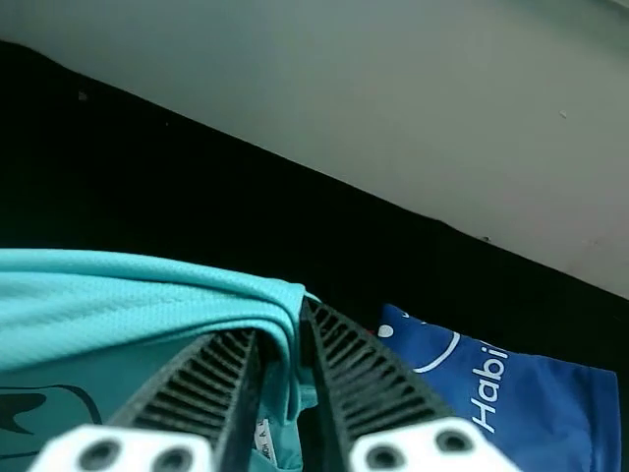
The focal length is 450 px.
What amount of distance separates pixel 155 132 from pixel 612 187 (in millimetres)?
390

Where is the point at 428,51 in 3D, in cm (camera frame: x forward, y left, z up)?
(31.4, -8.4, 12.4)

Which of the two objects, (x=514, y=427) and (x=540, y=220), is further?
(x=540, y=220)

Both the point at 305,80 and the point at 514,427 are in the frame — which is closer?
the point at 514,427

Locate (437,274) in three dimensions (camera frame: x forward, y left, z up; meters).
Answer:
(0.407, -0.117, -0.042)

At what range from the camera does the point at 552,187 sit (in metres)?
0.368

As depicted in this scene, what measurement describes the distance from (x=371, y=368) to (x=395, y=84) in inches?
11.22

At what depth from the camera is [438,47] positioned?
12.20 inches

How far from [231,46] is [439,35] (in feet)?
0.535

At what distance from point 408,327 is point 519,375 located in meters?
0.080

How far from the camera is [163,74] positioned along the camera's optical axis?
1.349ft

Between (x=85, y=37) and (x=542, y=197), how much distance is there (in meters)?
0.428

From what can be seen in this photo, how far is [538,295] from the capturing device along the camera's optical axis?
1.380ft

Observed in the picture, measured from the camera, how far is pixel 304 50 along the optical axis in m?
0.343

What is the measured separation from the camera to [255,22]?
1.113 feet

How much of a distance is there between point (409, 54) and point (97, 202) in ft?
0.885

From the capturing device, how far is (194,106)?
42.6cm

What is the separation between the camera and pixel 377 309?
37.7 cm

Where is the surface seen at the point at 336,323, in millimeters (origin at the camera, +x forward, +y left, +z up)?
(115, -7, -24)

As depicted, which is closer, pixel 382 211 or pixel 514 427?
pixel 514 427

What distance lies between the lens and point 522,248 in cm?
43.9
